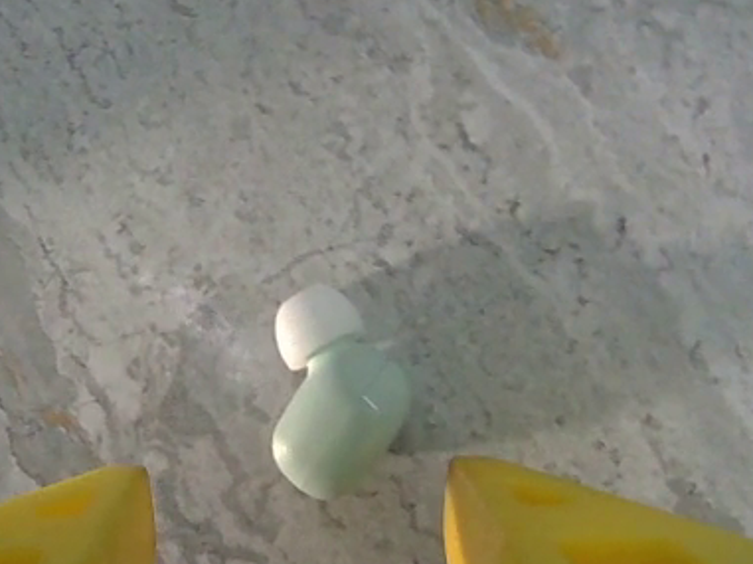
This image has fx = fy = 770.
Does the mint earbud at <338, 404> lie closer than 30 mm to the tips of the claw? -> Yes.
